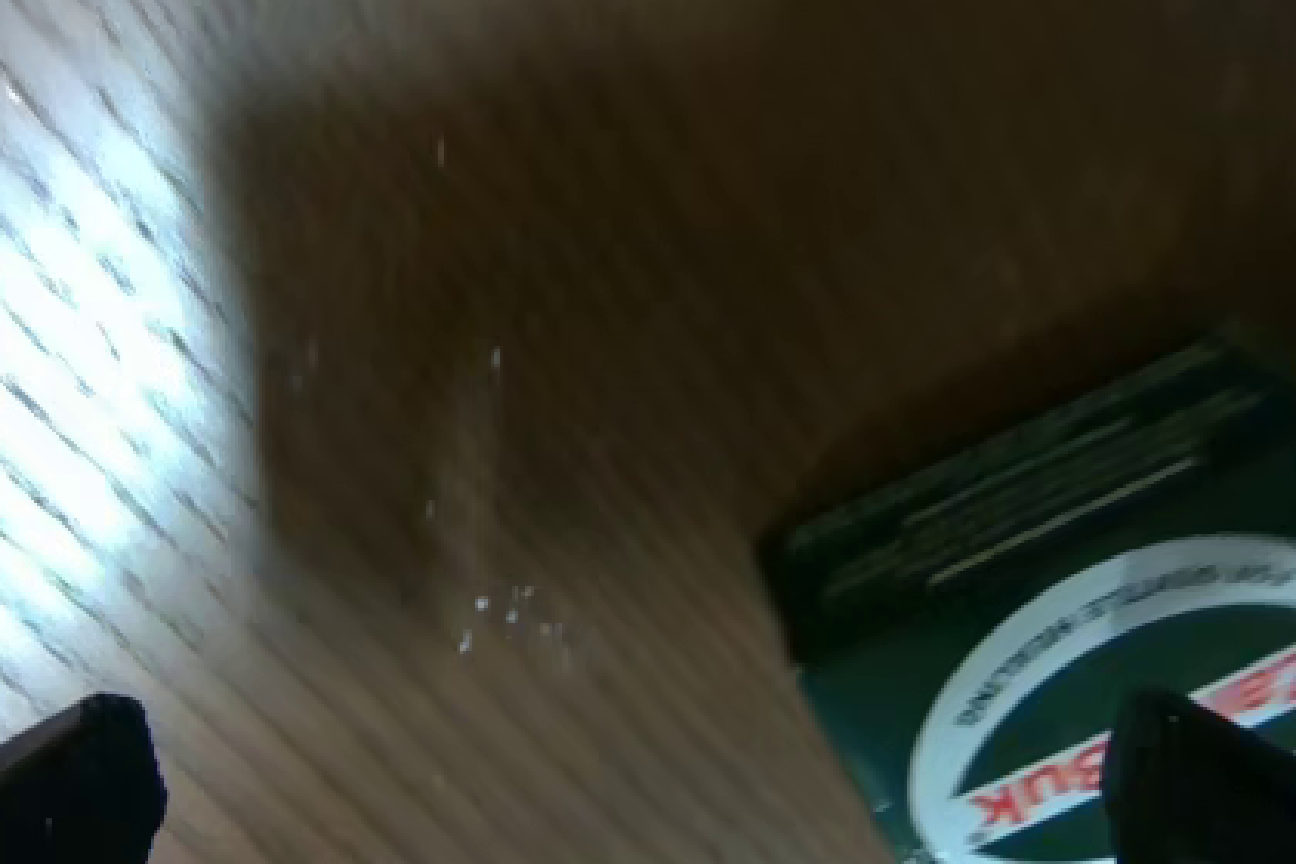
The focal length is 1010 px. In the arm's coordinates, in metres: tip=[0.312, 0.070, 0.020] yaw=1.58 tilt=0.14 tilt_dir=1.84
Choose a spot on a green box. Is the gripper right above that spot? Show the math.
Green box: at (1137, 547)
Where the gripper would land: (564, 562)
Error right in the image ≈ 0.057 m
Error up in the image ≈ 0.013 m
Image right, in the arm's axes = (cos(yaw), sin(yaw)) = (cos(1.58), sin(1.58)) = (-0.009, 1.000)
Image up, in the arm's axes = (-sin(yaw), cos(yaw)) = (-1.000, -0.009)
Move = error right * image right + error up * image up = 0.057 * (-0.009, 1.000) + 0.013 * (-1.000, -0.009) = (-0.014, 0.057) m
Goal = tip + move = (0.312, 0.070) + (-0.014, 0.057) = (0.298, 0.127) m
Distance to move = sqrt((-0.014)^2 + 0.057^2) = 0.059 m
Lined up (within 0.02 m)? 0.059 >= 0.02, so no
